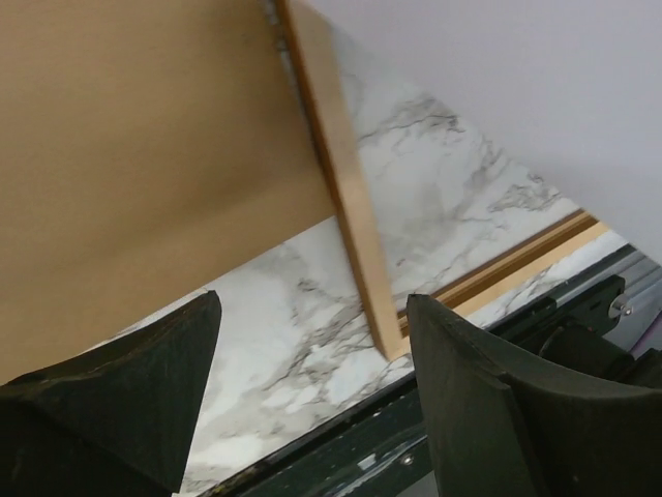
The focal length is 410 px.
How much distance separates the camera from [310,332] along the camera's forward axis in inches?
10.68

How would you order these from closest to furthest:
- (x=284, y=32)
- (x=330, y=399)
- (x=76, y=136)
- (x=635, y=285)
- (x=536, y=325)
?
1. (x=76, y=136)
2. (x=284, y=32)
3. (x=330, y=399)
4. (x=536, y=325)
5. (x=635, y=285)

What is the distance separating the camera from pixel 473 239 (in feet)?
0.998

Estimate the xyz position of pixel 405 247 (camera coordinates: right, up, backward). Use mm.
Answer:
(50, 4, -278)

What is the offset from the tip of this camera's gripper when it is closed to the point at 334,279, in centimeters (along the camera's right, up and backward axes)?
(0.7, 0.2, -11.3)

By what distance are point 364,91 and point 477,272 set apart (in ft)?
0.570

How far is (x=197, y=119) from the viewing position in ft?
0.624

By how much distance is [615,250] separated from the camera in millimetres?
400

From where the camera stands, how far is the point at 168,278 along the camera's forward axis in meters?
0.214

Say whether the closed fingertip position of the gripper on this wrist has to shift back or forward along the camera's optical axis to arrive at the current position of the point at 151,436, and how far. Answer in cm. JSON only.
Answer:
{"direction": "back", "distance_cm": 5.9}

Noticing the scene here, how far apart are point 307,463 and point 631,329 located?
418 millimetres

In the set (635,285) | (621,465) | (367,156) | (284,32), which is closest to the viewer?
(621,465)

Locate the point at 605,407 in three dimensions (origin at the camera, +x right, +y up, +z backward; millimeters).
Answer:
(32, -18, -47)

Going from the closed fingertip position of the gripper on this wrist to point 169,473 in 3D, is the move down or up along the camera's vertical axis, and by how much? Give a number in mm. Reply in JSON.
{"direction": "down", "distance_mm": 37}

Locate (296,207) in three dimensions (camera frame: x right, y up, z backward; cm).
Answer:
(-2.1, 2.6, -23.1)

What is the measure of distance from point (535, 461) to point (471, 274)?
0.874 feet

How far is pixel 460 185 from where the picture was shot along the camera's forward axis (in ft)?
0.912

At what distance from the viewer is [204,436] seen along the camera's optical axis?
26.7 centimetres

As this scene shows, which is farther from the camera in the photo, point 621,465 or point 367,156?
point 367,156

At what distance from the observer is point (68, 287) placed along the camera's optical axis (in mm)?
194

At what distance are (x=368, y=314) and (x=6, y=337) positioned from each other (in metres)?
0.202

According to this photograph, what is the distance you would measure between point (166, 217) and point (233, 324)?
0.252ft

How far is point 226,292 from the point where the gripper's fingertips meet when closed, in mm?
100

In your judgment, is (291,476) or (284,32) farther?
(291,476)

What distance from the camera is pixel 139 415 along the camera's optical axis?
0.276 feet

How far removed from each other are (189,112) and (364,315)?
0.565ft

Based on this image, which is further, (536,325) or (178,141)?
(536,325)
